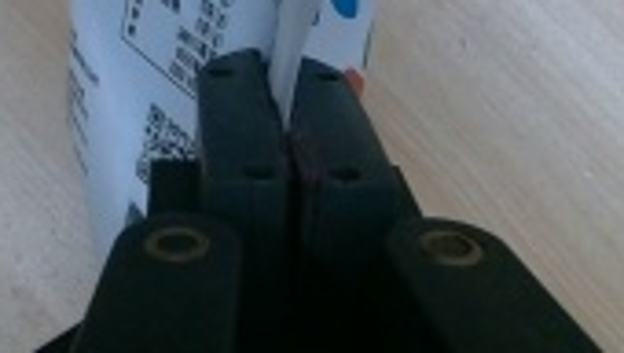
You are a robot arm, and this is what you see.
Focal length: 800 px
Comparing the spot at pixel (196,45) with the spot at pixel (78,259), the nearer to the camera is the spot at pixel (196,45).
Judging by eye, the spot at pixel (207,292) is 6.8 cm from the camera.
The spot at pixel (523,167) is at a depth of 26.6 cm.
Relative to the camera, the spot at pixel (163,86) is deeper than the spot at pixel (225,266) by 8.2 cm.
Judging by eye, the spot at pixel (269,266) is 8.4 cm from the camera.
Between the spot at pixel (207,292) and the spot at pixel (523,167), the distance is 21.2 cm.
The direct distance between the spot at pixel (196,45) and the spot at pixel (163,86) works out to 1.7 cm.
